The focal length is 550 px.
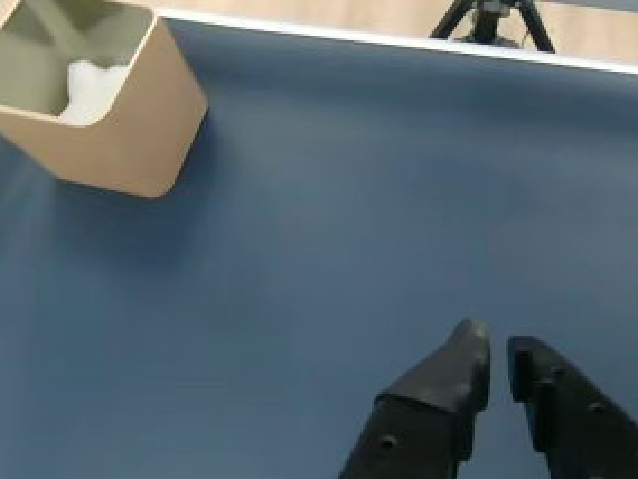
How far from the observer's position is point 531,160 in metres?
0.307

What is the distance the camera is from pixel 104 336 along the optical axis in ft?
1.024

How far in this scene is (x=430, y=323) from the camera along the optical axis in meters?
0.290

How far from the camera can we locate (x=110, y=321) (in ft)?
1.031

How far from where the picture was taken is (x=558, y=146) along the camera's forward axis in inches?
12.06

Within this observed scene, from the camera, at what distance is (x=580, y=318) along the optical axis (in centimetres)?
27.9

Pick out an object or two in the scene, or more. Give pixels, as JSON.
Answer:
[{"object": "tripod", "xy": [491, 16]}, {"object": "box", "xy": [133, 117]}]

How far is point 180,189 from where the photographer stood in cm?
33.1

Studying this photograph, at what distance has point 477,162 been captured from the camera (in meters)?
0.311

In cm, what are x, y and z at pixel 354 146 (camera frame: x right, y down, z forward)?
(2.2, -5.5, 32.4)
